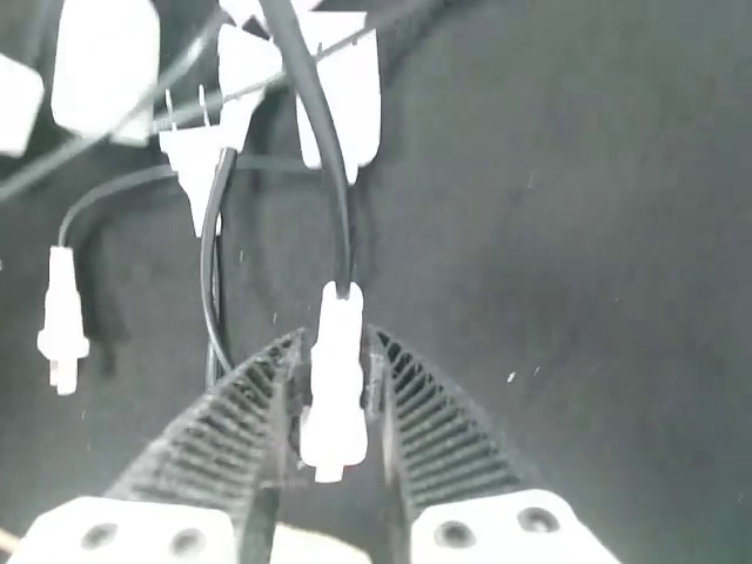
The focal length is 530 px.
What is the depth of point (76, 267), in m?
0.21
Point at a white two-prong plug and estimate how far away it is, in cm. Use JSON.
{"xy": [333, 394], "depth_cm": 12.0}
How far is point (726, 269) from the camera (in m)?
0.23
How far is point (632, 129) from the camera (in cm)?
22.4
